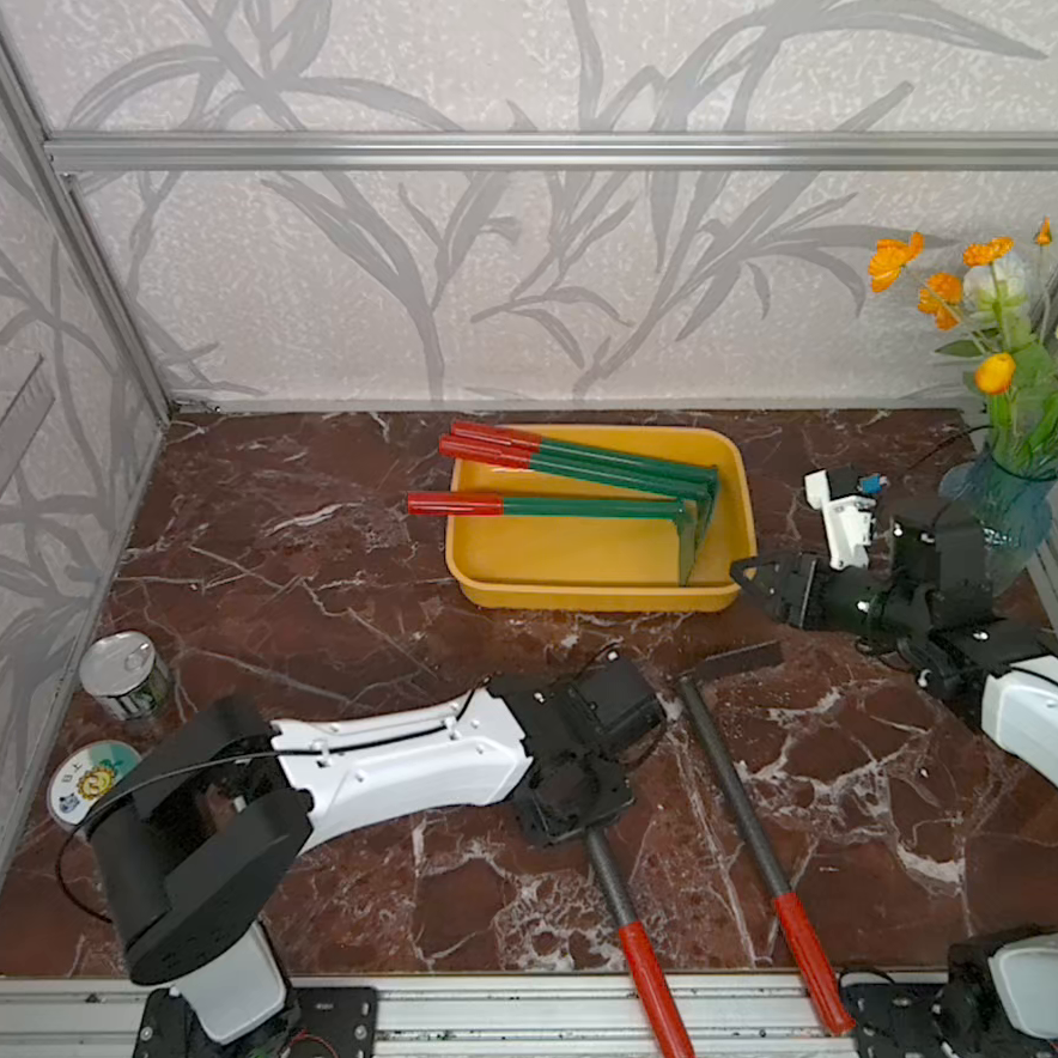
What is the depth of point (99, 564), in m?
1.124
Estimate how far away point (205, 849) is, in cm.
44.3
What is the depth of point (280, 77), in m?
0.916
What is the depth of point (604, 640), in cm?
100.3
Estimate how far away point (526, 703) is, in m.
0.621
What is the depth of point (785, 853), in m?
0.851
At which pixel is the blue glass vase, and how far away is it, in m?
(1004, 496), 0.929 m
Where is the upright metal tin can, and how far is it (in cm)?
(122, 669), 91.5 cm
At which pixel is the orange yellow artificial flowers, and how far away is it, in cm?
(1031, 378), 89.1 cm
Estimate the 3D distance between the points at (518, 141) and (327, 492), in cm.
49.6
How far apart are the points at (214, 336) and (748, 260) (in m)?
0.709
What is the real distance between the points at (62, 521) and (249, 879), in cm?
75.3
